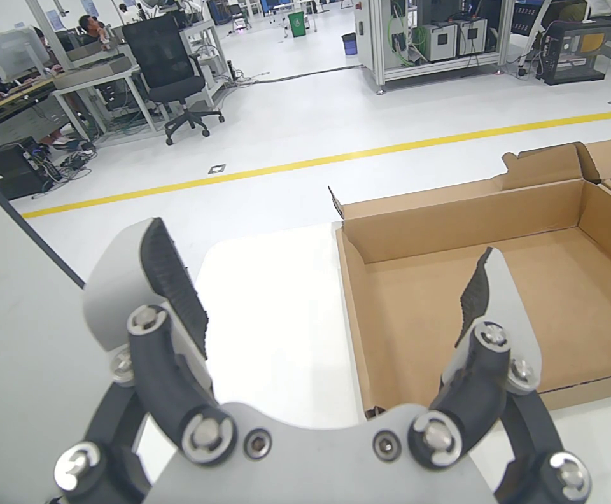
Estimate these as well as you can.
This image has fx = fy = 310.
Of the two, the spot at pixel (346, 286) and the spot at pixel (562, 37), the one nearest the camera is the spot at pixel (346, 286).
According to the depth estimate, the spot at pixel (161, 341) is 3.1 inches from the camera.
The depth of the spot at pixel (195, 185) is 87.8 inches.
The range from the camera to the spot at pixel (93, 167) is 116.2 inches.
